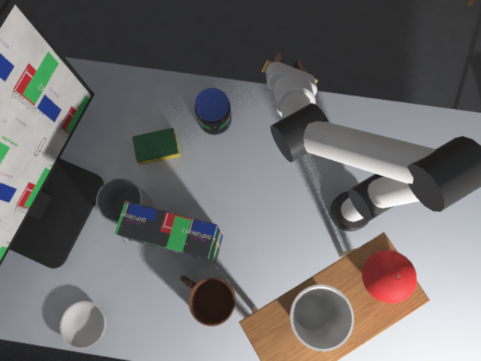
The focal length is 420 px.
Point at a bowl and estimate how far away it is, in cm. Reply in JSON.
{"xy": [83, 325], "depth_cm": 85.7}
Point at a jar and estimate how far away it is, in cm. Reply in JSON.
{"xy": [213, 111], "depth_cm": 86.4}
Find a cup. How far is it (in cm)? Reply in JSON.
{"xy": [322, 317], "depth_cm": 63.6}
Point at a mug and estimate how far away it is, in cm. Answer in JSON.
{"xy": [210, 300], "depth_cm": 86.6}
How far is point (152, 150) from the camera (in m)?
0.91
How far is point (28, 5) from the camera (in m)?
1.99
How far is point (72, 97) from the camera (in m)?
0.82
